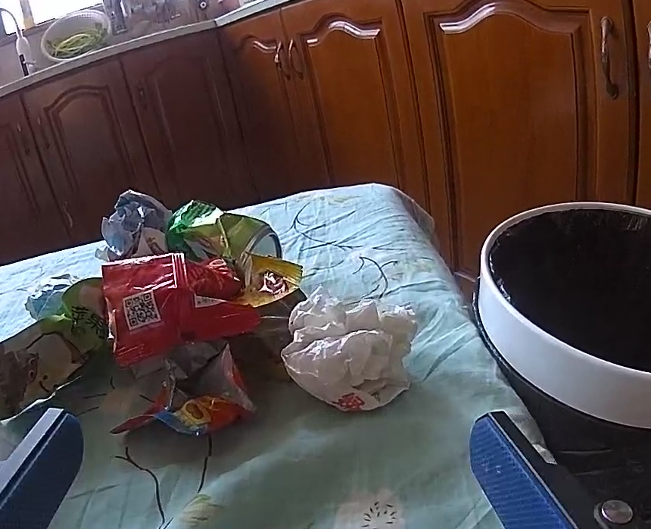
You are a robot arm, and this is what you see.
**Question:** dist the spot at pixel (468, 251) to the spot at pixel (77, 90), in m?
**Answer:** ~1.249m

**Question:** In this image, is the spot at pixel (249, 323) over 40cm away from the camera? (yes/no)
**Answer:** no

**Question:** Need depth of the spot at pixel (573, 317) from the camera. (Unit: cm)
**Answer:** ~33.0cm

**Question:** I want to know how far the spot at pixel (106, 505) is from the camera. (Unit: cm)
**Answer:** ~18.3cm

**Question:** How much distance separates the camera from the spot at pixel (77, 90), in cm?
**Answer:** ~126.9cm

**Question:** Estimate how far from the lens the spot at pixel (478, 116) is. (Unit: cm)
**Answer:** ~76.2cm

